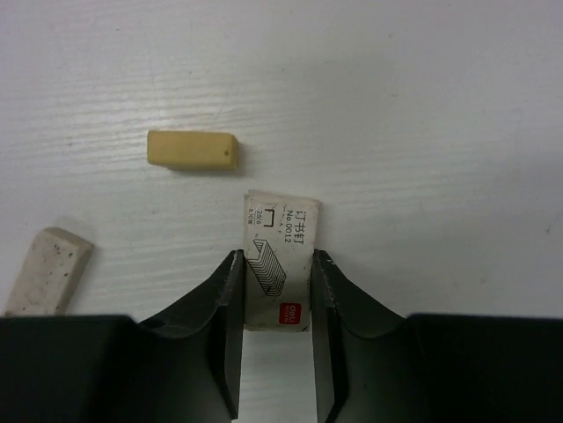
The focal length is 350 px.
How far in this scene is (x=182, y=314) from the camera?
80mm

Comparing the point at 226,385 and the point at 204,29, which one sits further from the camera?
the point at 204,29

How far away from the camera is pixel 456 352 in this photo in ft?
0.102

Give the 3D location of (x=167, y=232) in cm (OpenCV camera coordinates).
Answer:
(-4.8, 1.0, 15.1)

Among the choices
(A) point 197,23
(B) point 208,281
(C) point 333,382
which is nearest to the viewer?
(C) point 333,382

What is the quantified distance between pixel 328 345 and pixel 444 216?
103 mm

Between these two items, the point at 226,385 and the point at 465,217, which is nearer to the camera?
the point at 226,385

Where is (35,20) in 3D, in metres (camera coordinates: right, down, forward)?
(-0.104, -0.081, 0.148)

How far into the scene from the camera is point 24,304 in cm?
14.2

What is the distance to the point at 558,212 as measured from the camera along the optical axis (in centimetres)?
15.1

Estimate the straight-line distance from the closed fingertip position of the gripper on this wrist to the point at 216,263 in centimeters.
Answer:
2.7

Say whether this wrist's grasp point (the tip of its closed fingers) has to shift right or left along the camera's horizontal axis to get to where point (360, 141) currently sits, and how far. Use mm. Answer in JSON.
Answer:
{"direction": "right", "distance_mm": 35}

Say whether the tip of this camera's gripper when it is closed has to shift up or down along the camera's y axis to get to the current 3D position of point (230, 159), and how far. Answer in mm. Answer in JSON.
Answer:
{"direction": "up", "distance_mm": 40}

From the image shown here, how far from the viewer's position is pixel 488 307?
0.152 m

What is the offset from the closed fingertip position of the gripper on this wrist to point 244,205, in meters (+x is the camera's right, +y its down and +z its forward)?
(-0.015, -0.023, 0.001)

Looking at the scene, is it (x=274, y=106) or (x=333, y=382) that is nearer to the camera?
(x=333, y=382)

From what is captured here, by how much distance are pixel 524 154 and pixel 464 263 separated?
0.177ft

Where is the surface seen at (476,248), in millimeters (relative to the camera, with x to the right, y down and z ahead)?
(87, 17, 151)

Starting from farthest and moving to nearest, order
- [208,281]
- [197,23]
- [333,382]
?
[197,23]
[208,281]
[333,382]

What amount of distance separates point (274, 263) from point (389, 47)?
0.343ft

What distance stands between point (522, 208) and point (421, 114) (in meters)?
0.061

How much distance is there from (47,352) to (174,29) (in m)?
0.149

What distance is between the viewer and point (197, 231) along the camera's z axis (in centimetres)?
15.1

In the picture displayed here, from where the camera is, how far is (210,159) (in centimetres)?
12.9

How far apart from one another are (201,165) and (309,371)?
10.1cm

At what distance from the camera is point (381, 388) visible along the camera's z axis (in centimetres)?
4.7

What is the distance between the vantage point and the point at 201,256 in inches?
5.96
